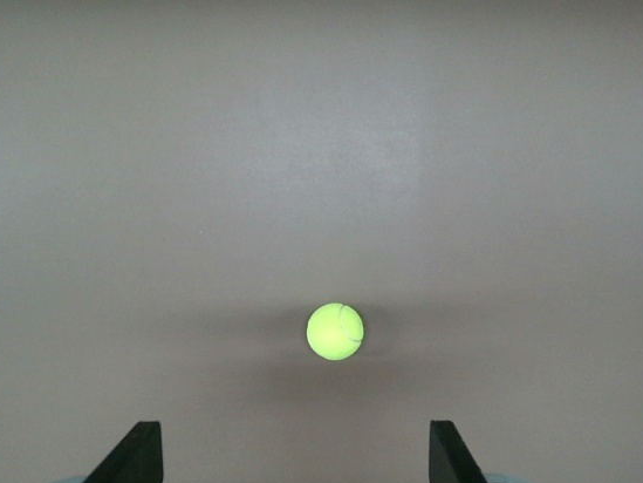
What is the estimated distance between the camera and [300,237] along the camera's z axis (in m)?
0.55

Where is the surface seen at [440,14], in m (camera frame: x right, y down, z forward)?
(0.137, -0.260, 0.527)

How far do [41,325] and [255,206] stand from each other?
31.3 centimetres

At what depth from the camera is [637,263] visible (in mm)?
543

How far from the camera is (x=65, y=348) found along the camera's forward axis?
1.871 feet

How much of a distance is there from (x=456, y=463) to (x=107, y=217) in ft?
1.76

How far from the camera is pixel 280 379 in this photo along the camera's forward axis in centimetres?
56.7

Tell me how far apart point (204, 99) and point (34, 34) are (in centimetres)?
21.4

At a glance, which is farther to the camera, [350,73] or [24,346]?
[24,346]

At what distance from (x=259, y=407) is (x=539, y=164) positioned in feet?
1.49

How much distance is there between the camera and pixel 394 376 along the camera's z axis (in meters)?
0.56

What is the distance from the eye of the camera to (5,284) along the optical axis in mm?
567

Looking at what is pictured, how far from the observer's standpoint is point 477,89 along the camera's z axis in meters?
0.53

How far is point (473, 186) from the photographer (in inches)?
21.26

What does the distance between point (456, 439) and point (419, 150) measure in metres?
0.45

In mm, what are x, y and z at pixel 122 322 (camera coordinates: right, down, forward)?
(-250, 102, 566)

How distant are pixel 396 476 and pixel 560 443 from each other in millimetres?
212

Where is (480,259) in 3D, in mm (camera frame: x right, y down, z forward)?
(193, 22, 547)

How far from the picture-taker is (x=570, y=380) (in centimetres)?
55.5
